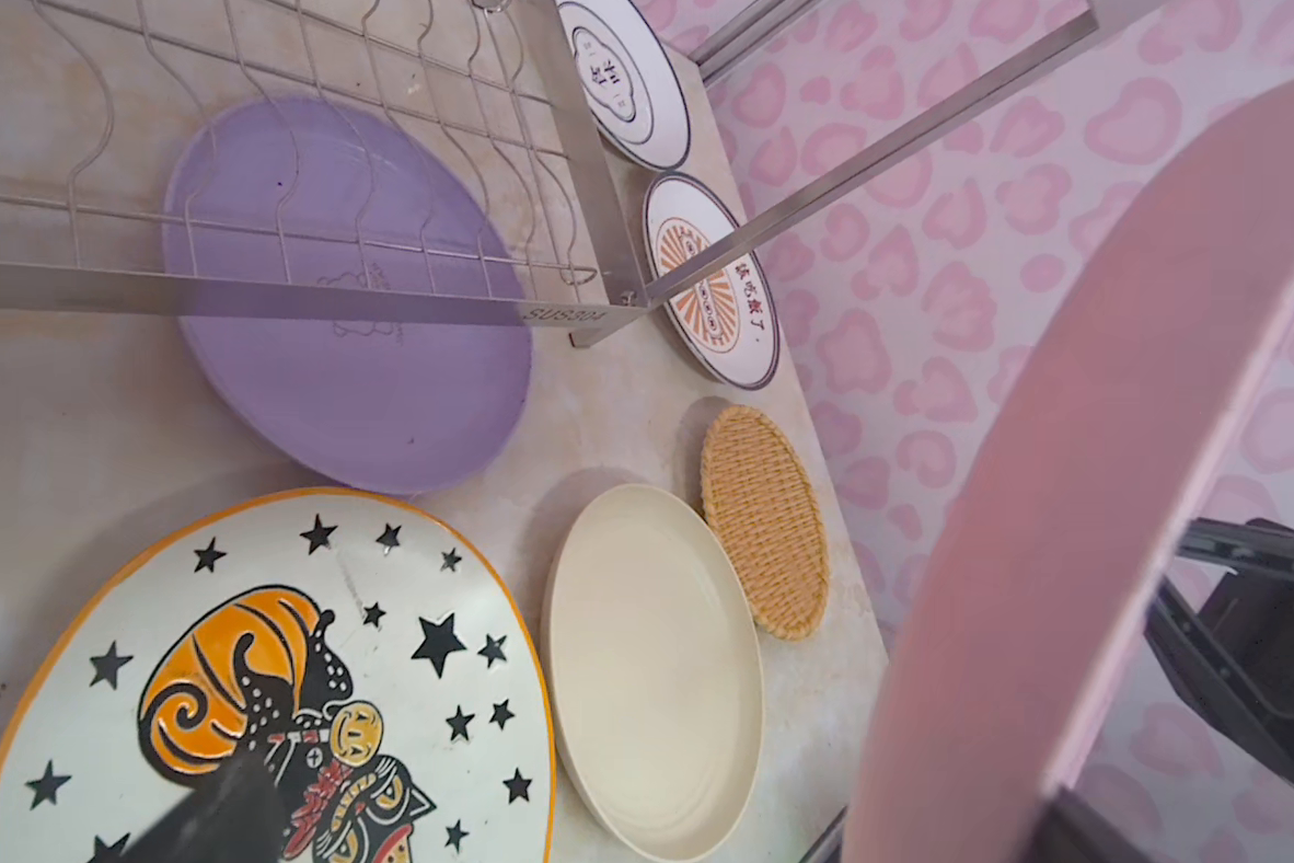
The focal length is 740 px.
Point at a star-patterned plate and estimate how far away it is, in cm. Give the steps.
Location: (310, 639)
Edges: (18, 707), (552, 812)
Apparent span = √((552 - 18)² + (812 - 707)²) = 544 px
Real span ≈ 21.3 cm
Depth = focal length · real span / apparent span = 740 · 21.3 / 544 = 29.0 cm
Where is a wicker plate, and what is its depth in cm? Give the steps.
Location: (754, 483)
Edges: (717, 417), (819, 624)
Apparent span = √((819 - 717)² + (624 - 417)²) = 231 px
Real span ≈ 17.9 cm
Depth = focal length · real span / apparent span = 740 · 17.9 / 231 = 57.3 cm
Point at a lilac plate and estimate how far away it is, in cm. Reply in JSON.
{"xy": [390, 406], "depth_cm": 37.5}
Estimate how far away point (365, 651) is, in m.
0.316
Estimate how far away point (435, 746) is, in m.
0.325
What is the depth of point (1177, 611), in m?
0.223
